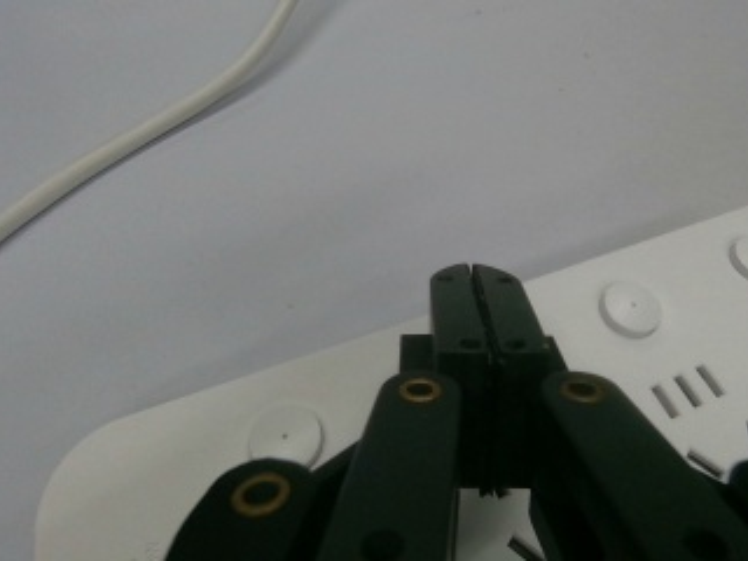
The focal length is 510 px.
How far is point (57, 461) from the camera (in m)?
0.13
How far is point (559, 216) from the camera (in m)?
0.18
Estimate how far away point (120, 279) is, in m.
0.15
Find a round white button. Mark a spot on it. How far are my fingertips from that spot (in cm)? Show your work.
Where the fingertips would meet: pixel (462, 314), depth: about 11.4 cm
Round white button: pixel (629, 305), depth: about 12.1 cm
Ahead = object depth - fingertip depth = 12.1 - 11.4 = 0.7 cm
Right of the fingertips: about 4.1 cm
Down from the fingertips: about -0.2 cm
Straight-line distance = sqrt(ahead^2 + right^2 + down^2) = sqrt(0.7^2 + 4.1^2 + (-0.2)^2) = 4.2 cm
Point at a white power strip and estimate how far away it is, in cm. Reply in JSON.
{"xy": [739, 319], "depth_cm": 12.2}
